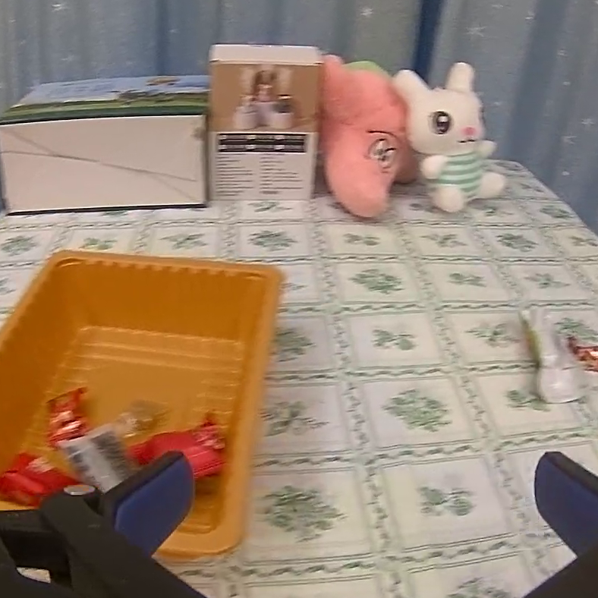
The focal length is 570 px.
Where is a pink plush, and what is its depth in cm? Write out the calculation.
Position in the image: (365, 144)
Endpoints: (321, 140), (405, 128)
Apparent size = √((405 − 321)² + (140 − 128)²) = 85 px
True size ≈ 10.9 cm
Depth = focal length × true size / apparent size = 570 × 10.9 / 85 = 73.1 cm
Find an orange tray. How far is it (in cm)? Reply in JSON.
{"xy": [175, 332], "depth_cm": 48.2}
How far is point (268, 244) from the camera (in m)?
0.620
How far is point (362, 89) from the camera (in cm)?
67.5
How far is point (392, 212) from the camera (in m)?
0.709
